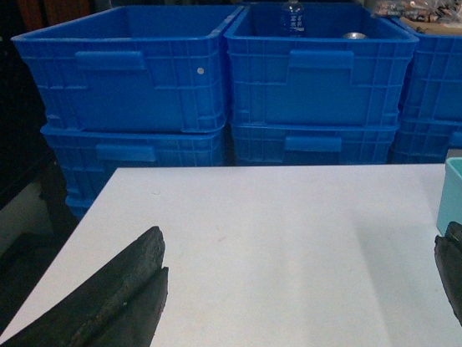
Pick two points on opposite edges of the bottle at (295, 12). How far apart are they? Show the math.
Physical size: about 5.4 cm
Opposite edges: (282, 13), (303, 12)
Size in pixels = sqrt((303 - 282)^2 + (13 - 12)^2) = 21 px
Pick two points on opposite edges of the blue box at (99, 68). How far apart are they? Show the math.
Physical size: about 31.2 cm
Opposite edges: (30, 68), (227, 68)
Size in pixels = 227 - 30 = 197 px
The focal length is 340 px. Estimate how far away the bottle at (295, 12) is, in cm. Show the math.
Depth = focal length * physical size / size in pixels = 340 * 5.4 / 21 = 87.4 cm
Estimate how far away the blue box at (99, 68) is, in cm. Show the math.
Depth = focal length * physical size / size in pixels = 340 * 31.2 / 197 = 53.8 cm
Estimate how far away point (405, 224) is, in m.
0.471
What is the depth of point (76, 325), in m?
0.069
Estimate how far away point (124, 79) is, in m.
0.531
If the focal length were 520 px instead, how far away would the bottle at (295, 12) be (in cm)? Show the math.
Depth = focal length * physical size / size in pixels = 520 * 5.4 / 21 = 133.7 cm
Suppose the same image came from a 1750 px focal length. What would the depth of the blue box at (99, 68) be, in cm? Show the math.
Depth = focal length * physical size / size in pixels = 1750 * 31.2 / 197 = 277.2 cm
